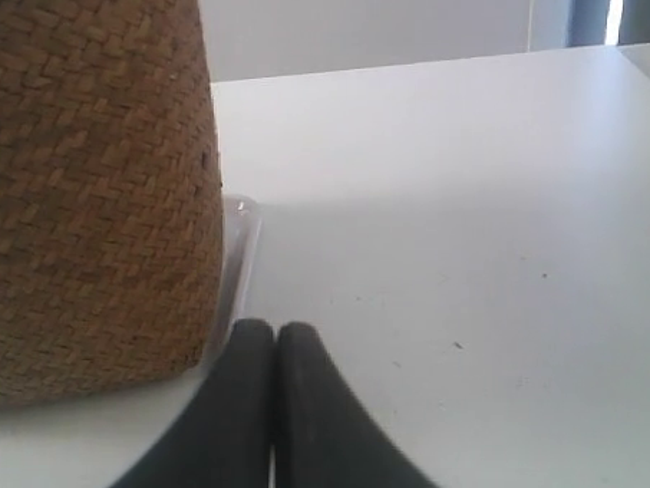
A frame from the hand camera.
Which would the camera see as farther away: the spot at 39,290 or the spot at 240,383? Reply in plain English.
The more distant is the spot at 39,290.

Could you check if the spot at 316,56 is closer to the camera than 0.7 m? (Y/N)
N

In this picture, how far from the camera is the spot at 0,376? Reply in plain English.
Roughly 0.326 m from the viewpoint.

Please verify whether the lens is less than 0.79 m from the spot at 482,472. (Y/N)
Y

